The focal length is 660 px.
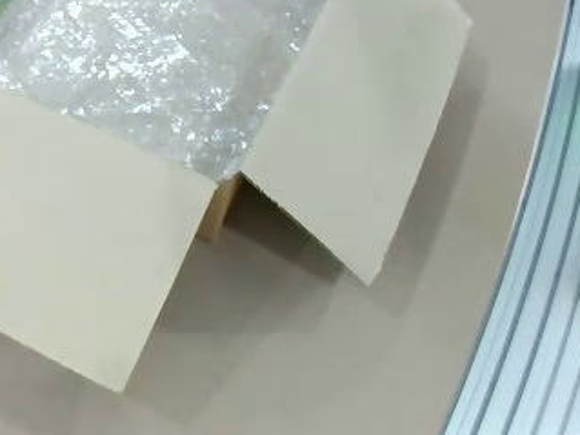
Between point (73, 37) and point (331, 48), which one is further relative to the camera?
point (73, 37)

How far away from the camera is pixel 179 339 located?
0.418 metres

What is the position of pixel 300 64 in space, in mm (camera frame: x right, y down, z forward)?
(8, -89, 378)

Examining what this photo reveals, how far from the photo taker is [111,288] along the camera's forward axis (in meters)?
0.348

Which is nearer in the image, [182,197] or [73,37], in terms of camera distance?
[182,197]

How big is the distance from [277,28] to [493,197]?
21.1cm

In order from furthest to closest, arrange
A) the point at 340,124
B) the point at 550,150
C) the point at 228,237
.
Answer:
1. the point at 550,150
2. the point at 228,237
3. the point at 340,124

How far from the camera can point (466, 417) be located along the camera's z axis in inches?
22.87

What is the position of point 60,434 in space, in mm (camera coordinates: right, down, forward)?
(-143, 136, 383)

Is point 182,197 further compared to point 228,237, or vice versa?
point 228,237

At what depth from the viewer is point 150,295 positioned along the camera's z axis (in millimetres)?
348

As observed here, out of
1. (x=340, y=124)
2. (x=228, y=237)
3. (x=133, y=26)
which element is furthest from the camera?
(x=133, y=26)

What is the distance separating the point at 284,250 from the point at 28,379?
19.3 cm

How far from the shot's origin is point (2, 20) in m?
0.471

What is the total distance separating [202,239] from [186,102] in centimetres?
10.4

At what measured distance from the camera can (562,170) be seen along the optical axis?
70.1cm

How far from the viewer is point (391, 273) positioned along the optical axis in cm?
46.1

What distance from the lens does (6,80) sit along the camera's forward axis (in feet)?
1.488

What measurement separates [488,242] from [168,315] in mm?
242

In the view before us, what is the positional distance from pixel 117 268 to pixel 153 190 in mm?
47

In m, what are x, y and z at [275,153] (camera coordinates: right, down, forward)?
(-0.007, -0.035, 0.359)

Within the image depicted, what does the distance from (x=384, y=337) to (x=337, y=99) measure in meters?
0.164

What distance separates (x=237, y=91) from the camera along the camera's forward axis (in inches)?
18.82
